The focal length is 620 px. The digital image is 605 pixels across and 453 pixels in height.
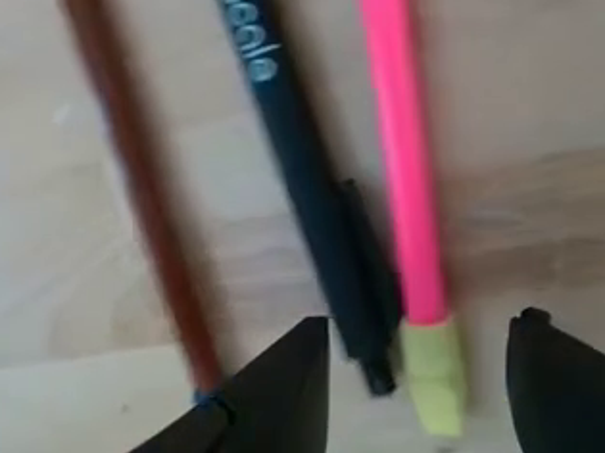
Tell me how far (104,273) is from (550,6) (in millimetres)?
120

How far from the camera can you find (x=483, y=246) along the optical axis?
11.0cm

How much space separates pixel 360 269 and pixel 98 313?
80mm

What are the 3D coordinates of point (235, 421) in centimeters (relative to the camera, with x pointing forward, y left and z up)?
(7.0, 0.7, -2.2)

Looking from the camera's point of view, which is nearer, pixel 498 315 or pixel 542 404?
pixel 542 404

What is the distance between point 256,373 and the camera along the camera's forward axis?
0.08 m

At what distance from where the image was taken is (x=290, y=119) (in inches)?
4.59

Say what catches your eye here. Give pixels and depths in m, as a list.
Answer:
- brown pencil (118, 143): 0.145 m
- black pen (281, 123): 0.117 m

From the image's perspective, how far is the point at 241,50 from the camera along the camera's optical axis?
0.384ft

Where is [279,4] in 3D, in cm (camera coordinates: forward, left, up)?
(11.7, 0.4, 4.2)

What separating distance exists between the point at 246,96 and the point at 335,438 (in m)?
0.08

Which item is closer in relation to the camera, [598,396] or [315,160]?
[598,396]

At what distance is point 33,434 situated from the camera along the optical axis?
0.20 meters

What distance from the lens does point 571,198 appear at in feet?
0.33

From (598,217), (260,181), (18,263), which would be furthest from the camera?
(18,263)

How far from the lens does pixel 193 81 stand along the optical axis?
0.13 m

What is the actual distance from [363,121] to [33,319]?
117 mm

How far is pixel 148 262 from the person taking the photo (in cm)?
15.2
